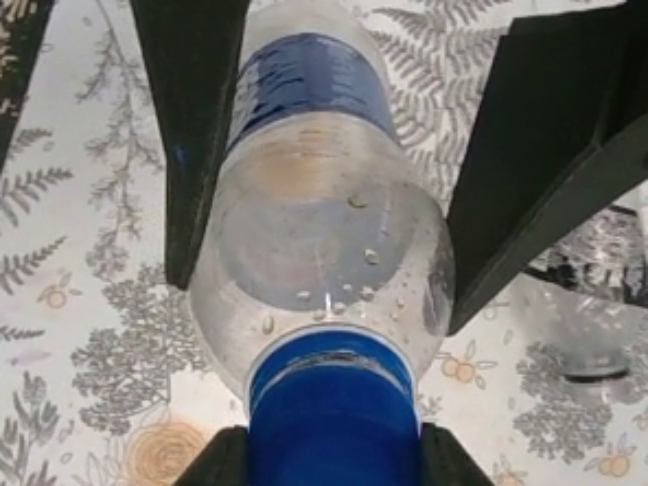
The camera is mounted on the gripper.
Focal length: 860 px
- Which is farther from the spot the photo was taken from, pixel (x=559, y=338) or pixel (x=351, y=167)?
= pixel (x=559, y=338)
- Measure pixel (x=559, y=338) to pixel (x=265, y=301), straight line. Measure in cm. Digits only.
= 25.2
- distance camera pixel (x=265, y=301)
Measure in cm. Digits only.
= 17.1
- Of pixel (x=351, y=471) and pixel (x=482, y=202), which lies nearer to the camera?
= pixel (x=351, y=471)
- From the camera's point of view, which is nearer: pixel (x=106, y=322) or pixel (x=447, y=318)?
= pixel (x=447, y=318)
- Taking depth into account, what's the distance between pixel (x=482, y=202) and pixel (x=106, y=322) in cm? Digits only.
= 23.9
